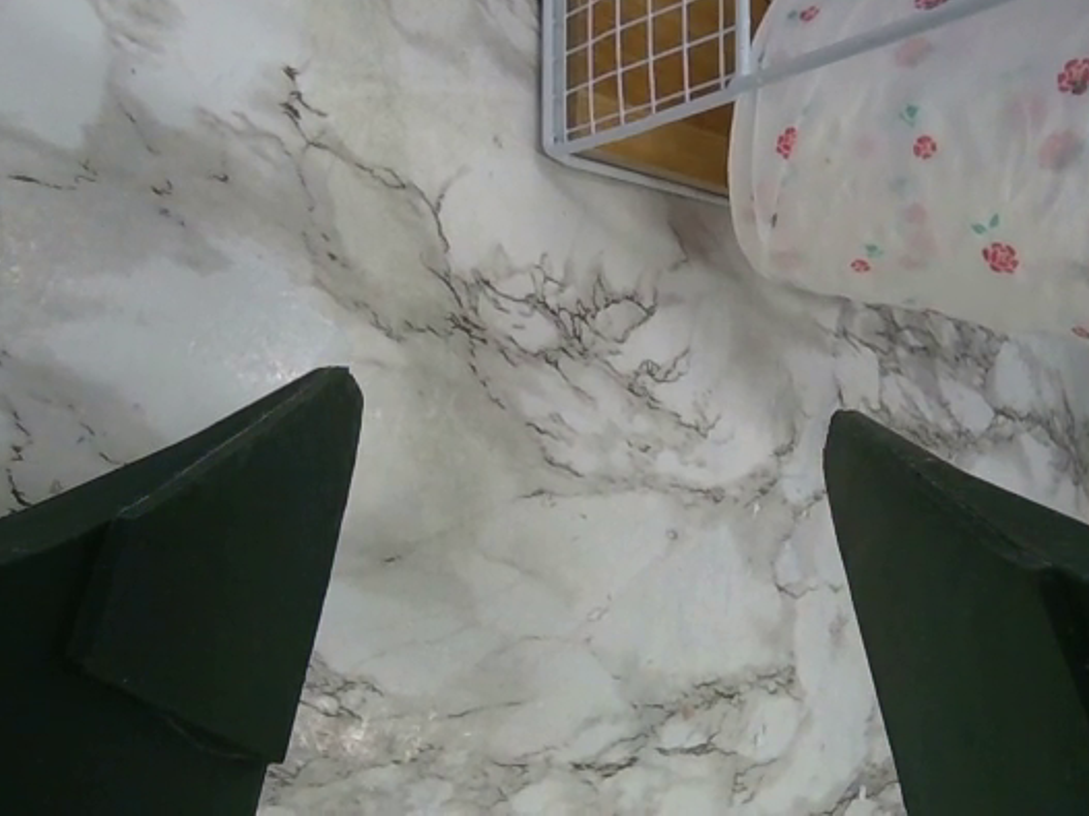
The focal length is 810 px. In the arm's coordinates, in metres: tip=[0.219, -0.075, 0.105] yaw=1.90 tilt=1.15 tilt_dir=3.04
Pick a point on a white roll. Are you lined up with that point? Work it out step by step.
White roll: at (976, 170)
Going straight down, the gripper lands at: (350, 425)
Offset right in the image ≈ 0.109 m
Offset up in the image ≈ 0.065 m
Image right, in the arm's axes = (cos(yaw), sin(yaw)) = (cos(1.90), sin(1.90)) = (-0.323, 0.946)
Image up, in the arm's axes = (-sin(yaw), cos(yaw)) = (-0.946, -0.323)
Move = offset right · image right + offset up · image up = 0.109 · (-0.323, 0.946) + 0.065 · (-0.946, -0.323) = (-0.097, 0.082) m
Target = tip + move = (0.219, -0.075) + (-0.097, 0.082) = (0.122, 0.007) m
Distance to move = √((-0.097)² + 0.082²) = 0.127 m
Lined up (within 0.02 m)? 0.127 ≥ 0.02, so no
